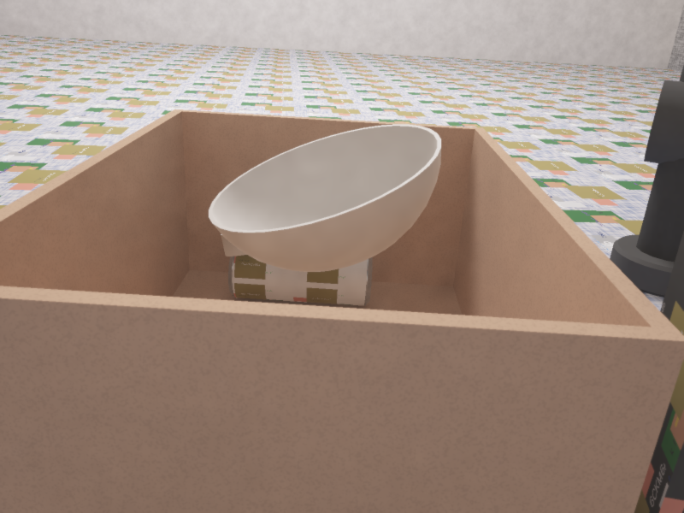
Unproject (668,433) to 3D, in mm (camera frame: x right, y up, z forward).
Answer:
(138, -75, 255)

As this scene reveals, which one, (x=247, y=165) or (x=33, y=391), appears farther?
(x=247, y=165)

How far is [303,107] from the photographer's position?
1666 mm

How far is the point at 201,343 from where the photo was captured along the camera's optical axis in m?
0.223

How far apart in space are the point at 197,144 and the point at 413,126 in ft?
0.732

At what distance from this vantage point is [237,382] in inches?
9.04

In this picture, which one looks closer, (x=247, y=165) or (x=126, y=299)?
(x=126, y=299)

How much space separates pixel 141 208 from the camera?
483 mm

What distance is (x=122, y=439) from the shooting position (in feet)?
0.793

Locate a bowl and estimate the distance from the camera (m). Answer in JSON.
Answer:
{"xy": [328, 191], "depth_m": 0.539}

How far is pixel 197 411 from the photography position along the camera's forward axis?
0.235 m

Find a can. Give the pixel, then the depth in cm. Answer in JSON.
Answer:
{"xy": [300, 284], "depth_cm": 56.0}

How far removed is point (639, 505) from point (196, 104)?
59.99 inches

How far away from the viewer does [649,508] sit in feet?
0.870

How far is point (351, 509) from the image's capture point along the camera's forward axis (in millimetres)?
252

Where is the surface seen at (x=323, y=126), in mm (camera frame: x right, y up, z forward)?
(-18, 125, 580)

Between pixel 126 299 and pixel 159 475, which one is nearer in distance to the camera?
pixel 126 299

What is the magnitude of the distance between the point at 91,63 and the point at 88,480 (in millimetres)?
2402

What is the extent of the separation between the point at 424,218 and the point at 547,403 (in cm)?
39.6
